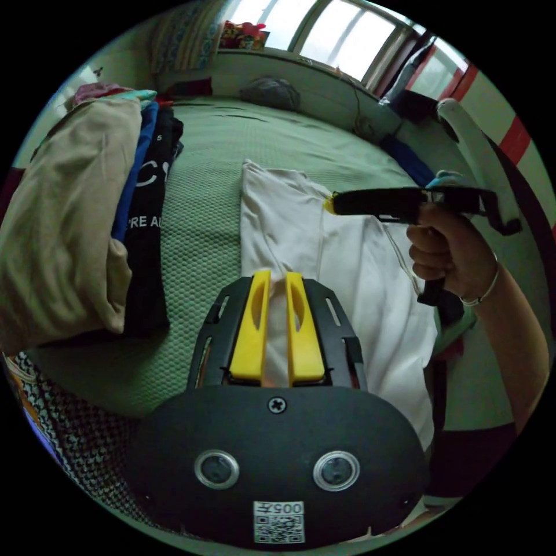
[INFO] pixel (221, 219) observed depth (cm): 26.1
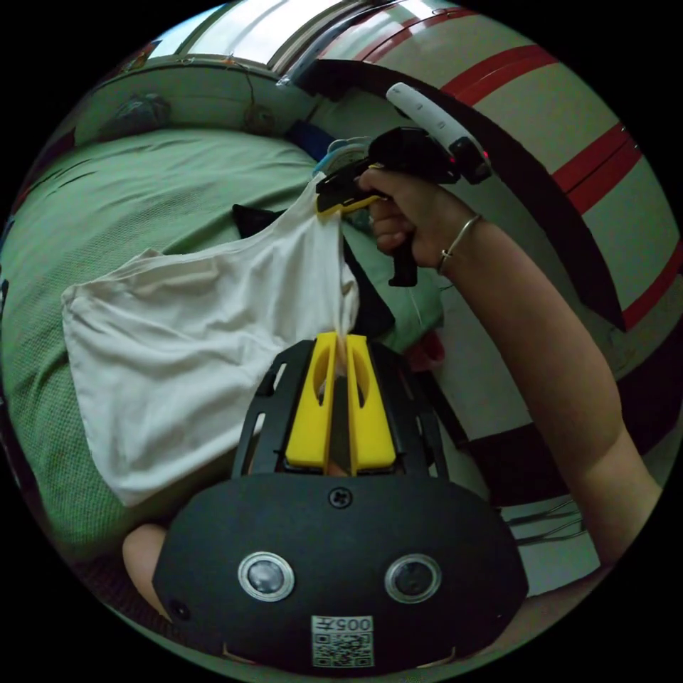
[INFO] pixel (370, 484) observed depth (cm): 5.0
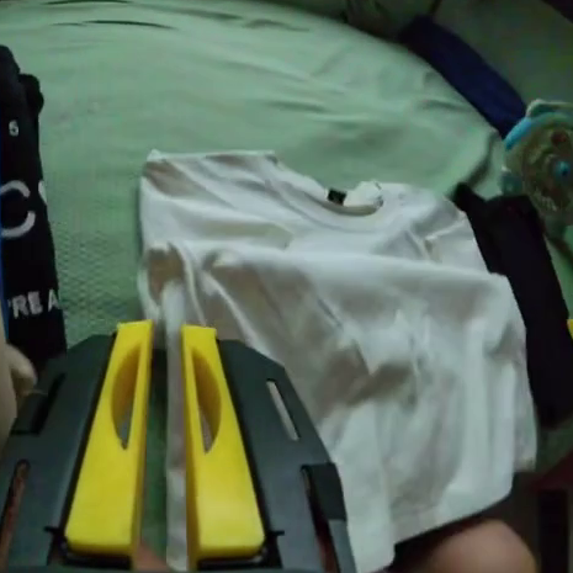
[INFO] pixel (349, 235) observed depth (cm): 49.1
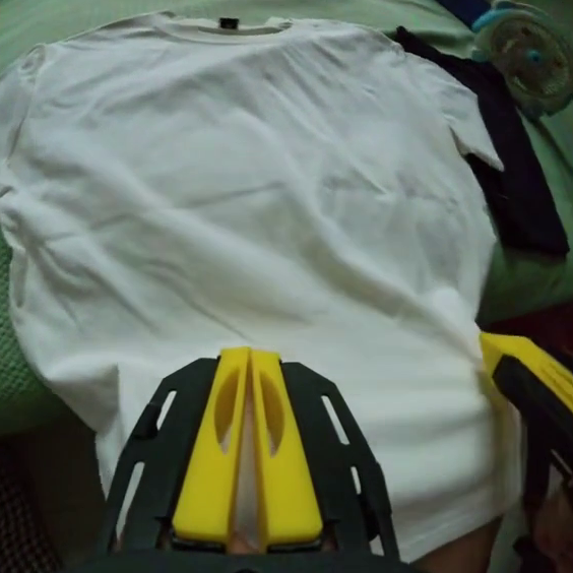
[INFO] pixel (15, 313) observed depth (cm): 19.7
